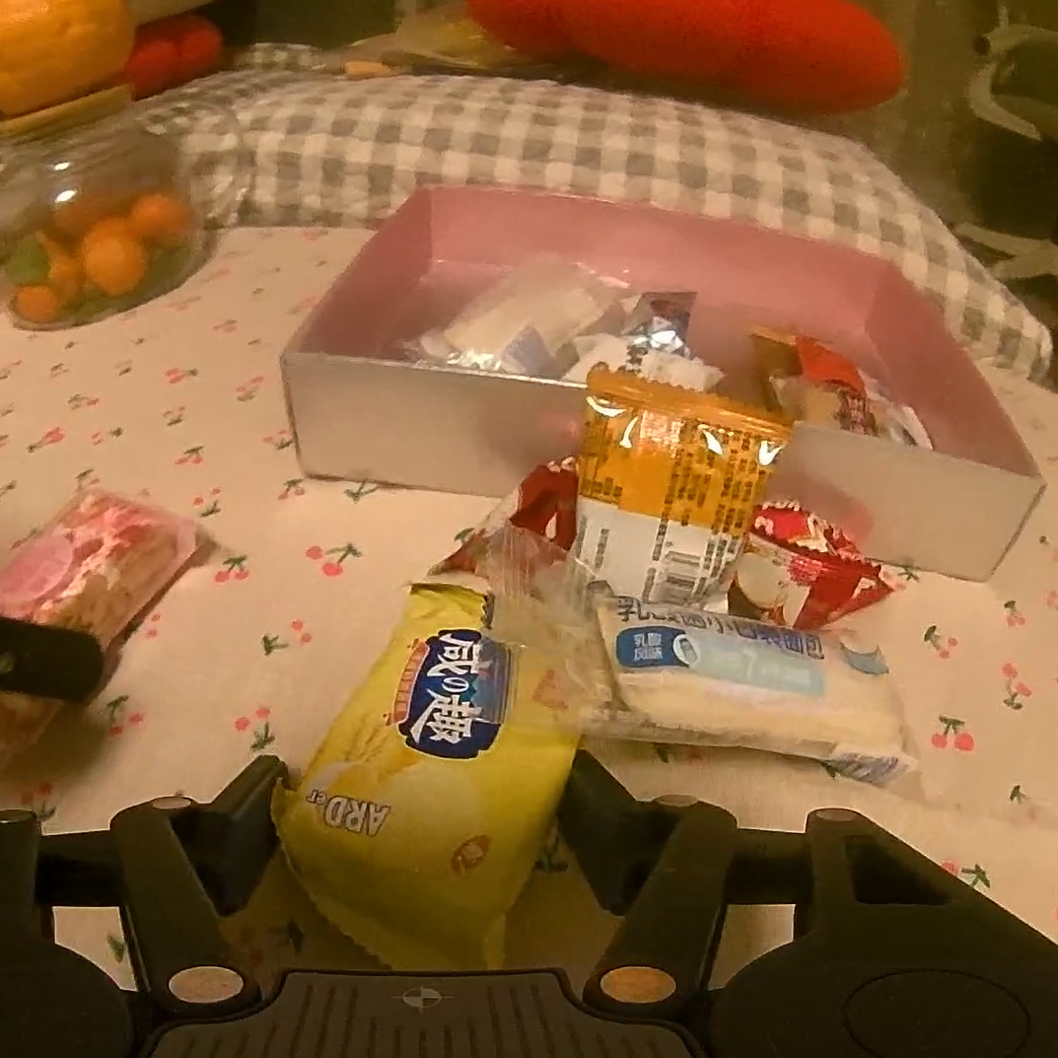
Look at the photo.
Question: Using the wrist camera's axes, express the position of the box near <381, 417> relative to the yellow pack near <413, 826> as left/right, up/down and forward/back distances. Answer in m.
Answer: left by 0.012 m; up by 0.096 m; forward by 0.105 m

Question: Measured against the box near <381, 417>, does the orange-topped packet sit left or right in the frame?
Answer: right

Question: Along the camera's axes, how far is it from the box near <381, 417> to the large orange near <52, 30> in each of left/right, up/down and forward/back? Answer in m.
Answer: left by 0.176 m; up by 0.231 m; forward by 0.029 m

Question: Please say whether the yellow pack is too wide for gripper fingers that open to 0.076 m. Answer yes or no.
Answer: no

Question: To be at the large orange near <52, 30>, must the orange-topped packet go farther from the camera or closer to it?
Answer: farther

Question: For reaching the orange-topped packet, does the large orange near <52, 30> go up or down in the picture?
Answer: down

